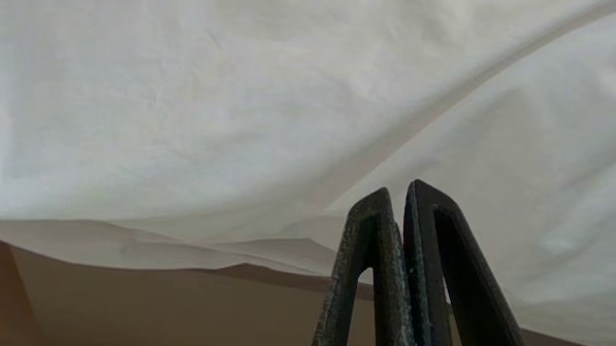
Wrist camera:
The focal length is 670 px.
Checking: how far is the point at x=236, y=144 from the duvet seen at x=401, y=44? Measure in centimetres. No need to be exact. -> ~13 cm
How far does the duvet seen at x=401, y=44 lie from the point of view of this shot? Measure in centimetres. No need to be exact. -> It's about 46 cm away.
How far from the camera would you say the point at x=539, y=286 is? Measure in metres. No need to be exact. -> The camera is 0.49 m from the point at x=539, y=286.
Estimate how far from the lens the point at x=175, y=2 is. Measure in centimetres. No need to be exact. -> Its depth is about 50 cm.
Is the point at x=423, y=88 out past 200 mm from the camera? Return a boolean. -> True
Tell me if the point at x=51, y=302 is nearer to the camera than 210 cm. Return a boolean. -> True
